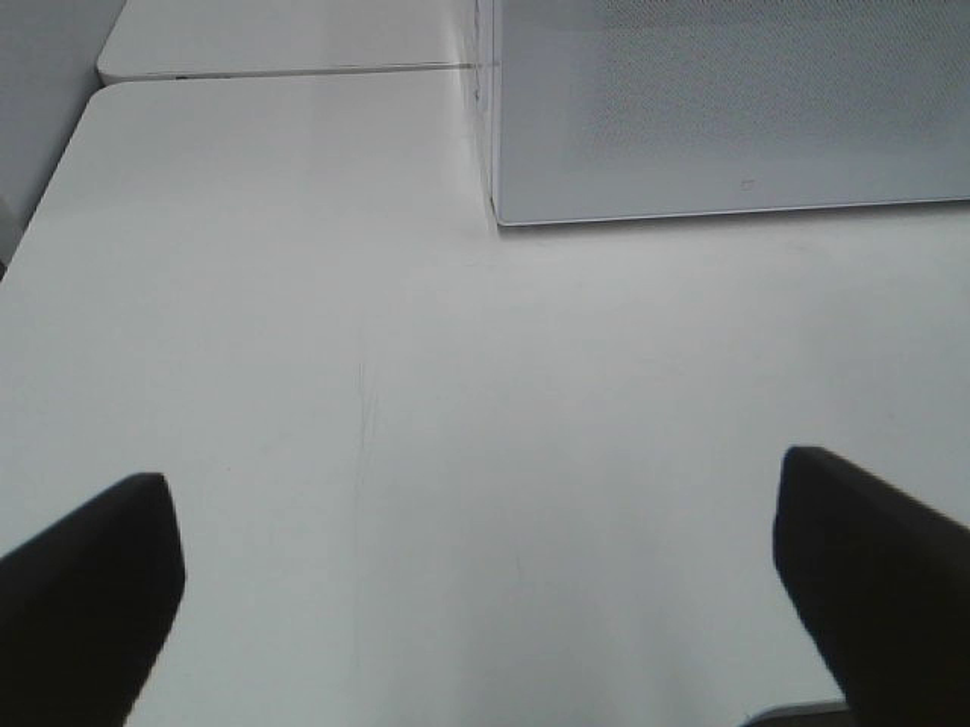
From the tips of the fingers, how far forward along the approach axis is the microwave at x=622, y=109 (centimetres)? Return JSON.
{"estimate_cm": 38.3}
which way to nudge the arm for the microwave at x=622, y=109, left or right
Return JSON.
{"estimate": "right"}
